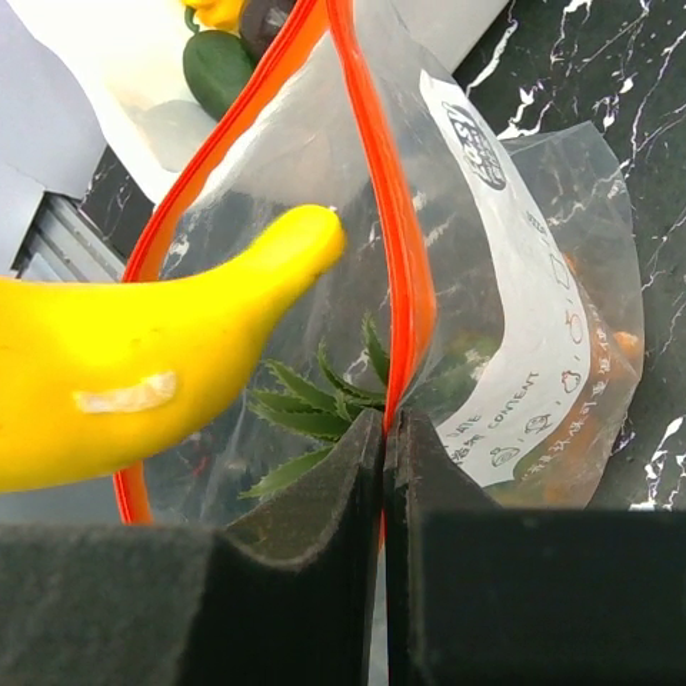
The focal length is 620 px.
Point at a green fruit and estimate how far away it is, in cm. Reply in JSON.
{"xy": [217, 65], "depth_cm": 44.7}
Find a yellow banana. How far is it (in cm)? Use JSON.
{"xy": [3, 385], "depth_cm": 8.7}
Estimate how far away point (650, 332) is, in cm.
34.4
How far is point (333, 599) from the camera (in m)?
0.074
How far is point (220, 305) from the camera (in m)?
0.114
